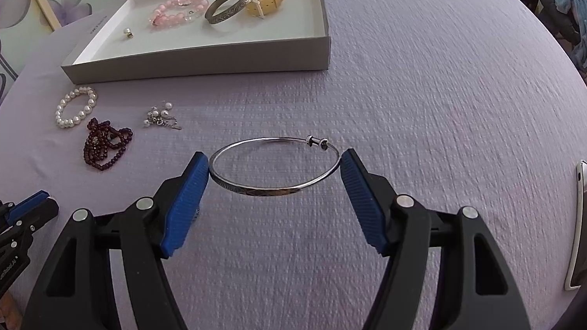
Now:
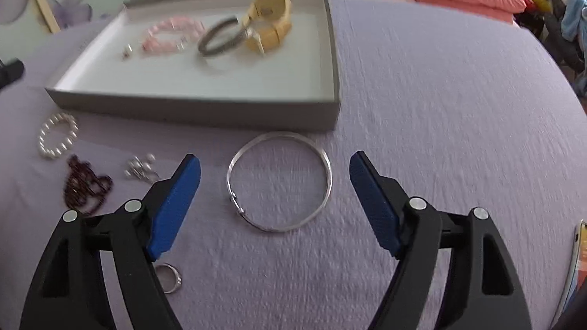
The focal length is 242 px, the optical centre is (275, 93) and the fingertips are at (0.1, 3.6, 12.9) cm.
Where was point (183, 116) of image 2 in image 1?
[195, 66]
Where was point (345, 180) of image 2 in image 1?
[341, 107]
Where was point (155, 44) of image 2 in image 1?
[164, 19]
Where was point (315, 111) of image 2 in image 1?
[310, 49]
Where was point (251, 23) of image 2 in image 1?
out of view
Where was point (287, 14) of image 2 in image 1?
out of view
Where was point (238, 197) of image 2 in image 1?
[248, 127]
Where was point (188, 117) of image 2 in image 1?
[201, 67]
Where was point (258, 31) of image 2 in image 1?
out of view
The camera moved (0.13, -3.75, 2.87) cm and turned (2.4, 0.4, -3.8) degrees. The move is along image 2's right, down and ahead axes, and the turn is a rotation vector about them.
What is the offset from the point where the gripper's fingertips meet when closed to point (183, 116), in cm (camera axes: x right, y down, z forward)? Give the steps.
In image 1: (195, 66)
Lens distortion: small
Corrected for the turn = (195, 66) rotated by (-2.4, -0.4, 3.8) degrees = (195, 71)
Parallax in y = 71 - 116 = -45 px
Pixels from centre = 71 - 93 = -22 px
Depth = (focal length * move down - pixels from centre * move ahead) / parallax = (242 * (-3.75) - (-22) * 2.87) / (-45) = (-907.5 - (-63.14)) / (-45) = -844.36 / (-45) = 18.8 cm
Right of the camera ≈ -7.6 cm
Down from the camera ≈ 1.9 cm
Offset = (right, down, depth) - fingertips = (-7.6, 1.9, 18.8) - (0.1, 3.6, 12.9) = (-7.7, -1.7, 5.9) cm
Is that point where the fingertips would close? no
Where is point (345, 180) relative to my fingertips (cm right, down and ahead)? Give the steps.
In image 1: (341, 107)
Lens distortion: too large to triangulate
Depth by eye ≈ 14.8 cm
Right of the camera ≈ 4.7 cm
Down from the camera ≈ 5.8 cm
Offset = (right, down, depth) - fingertips = (4.7, 5.8, 14.8) - (0.1, 3.6, 12.9) = (4.6, 2.2, 1.9) cm
Is that point where the fingertips would close? no
